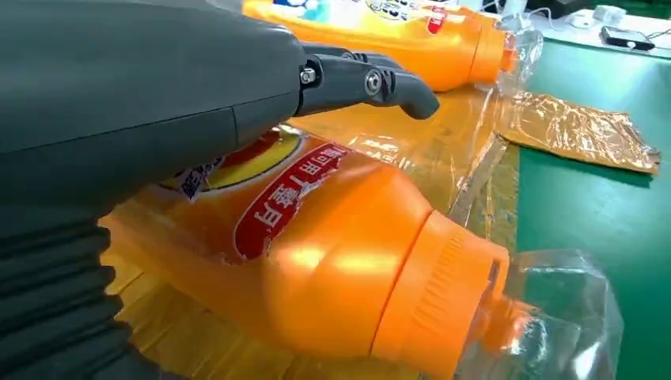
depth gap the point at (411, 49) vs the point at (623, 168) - 4.2 cm
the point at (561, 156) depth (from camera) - 21.1 cm
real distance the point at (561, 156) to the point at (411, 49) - 12.5 cm
